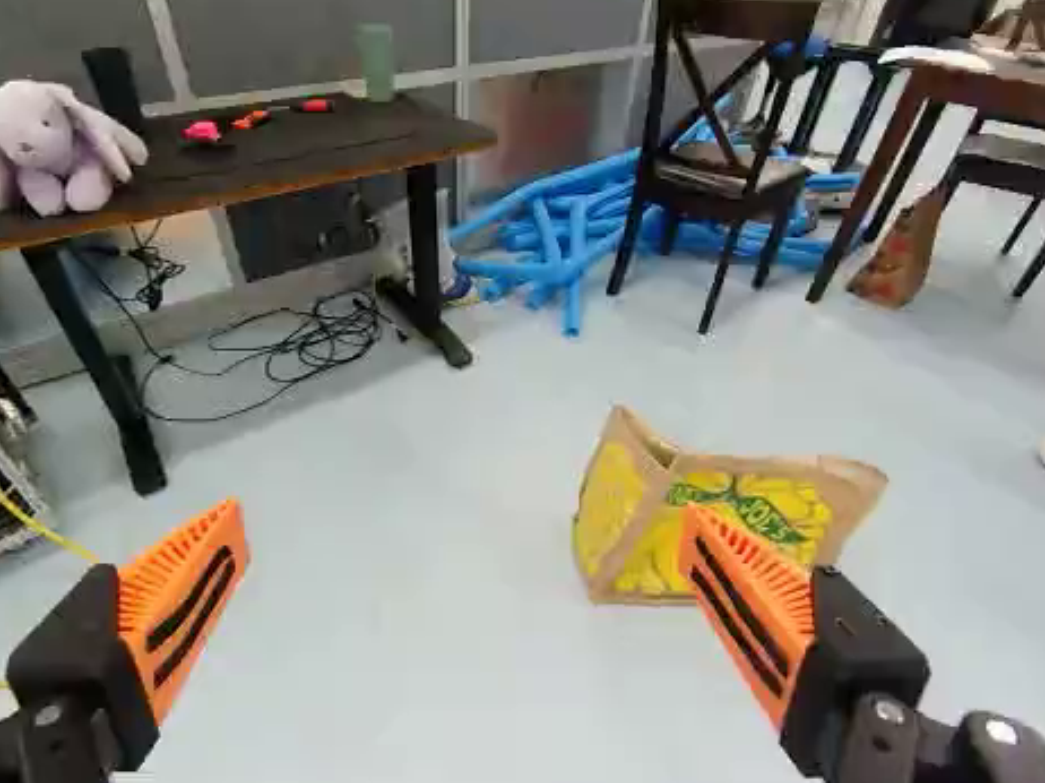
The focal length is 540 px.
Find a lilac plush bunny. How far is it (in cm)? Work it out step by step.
Position in the image: (44, 145)
Edges: (8, 207), (80, 103)
Apparent size = sqrt((80 - 8)^2 + (207 - 103)^2) = 126 px
Real size ≈ 20.9 cm
Distance = focal length * real size / apparent size = 540 * 20.9 / 126 = 89.6 cm
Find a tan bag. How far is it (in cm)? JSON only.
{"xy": [801, 505], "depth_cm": 98.1}
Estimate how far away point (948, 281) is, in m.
2.07
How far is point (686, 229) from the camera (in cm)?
221.1
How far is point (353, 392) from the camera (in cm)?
155.4
